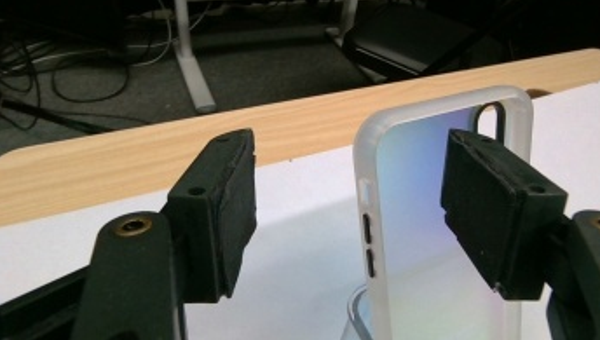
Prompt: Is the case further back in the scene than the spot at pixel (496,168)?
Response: Yes.

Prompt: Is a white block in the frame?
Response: No.

